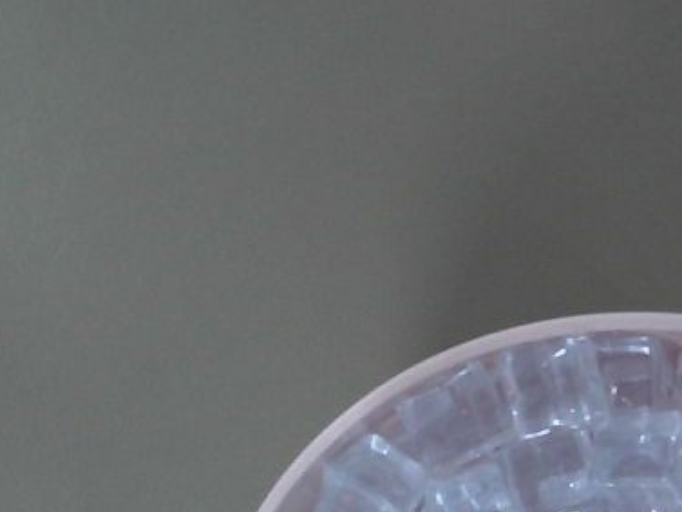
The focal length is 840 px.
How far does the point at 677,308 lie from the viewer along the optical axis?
10.15 inches

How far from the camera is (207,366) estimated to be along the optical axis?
0.299 meters

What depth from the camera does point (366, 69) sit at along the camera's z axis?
27.8cm

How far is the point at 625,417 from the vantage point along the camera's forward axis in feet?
0.673

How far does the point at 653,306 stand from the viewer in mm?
259

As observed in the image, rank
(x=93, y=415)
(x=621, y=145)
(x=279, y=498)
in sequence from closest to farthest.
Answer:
(x=279, y=498), (x=621, y=145), (x=93, y=415)

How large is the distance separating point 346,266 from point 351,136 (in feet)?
0.141

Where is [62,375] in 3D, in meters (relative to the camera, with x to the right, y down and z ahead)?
(-0.100, 0.043, 0.313)

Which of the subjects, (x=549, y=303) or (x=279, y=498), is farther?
(x=549, y=303)

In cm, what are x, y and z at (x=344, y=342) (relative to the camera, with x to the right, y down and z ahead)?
(0.1, 3.0, 28.6)

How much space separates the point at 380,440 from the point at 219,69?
145 mm

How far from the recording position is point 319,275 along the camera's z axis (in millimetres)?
287

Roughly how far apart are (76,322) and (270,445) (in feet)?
0.271

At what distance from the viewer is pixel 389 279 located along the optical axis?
281 mm

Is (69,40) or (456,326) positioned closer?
(456,326)

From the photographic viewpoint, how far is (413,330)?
28.0 centimetres

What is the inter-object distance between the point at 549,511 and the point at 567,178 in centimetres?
10.7

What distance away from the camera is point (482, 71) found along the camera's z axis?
0.883ft

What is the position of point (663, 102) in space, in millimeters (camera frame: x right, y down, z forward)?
(99, -48, 255)

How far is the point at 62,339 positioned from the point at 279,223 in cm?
9.2

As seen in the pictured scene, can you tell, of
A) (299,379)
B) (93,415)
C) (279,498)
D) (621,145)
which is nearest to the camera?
(279,498)

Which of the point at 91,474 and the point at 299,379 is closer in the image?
the point at 299,379
